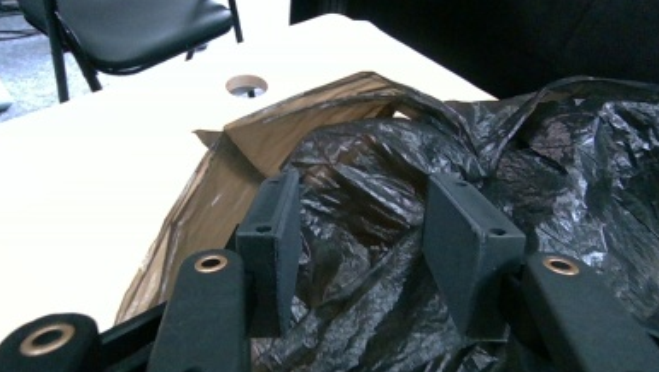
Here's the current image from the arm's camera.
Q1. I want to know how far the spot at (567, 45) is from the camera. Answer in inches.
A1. Its depth is about 41.8 inches.

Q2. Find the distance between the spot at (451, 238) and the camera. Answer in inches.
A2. I'd say 3.4 inches.

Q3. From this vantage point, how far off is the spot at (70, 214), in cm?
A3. I'd estimate 29.7 centimeters.

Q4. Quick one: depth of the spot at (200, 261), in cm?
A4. It's about 7.0 centimeters away.

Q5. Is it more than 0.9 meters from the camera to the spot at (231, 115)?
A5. No

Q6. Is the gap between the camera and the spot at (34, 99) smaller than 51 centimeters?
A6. No

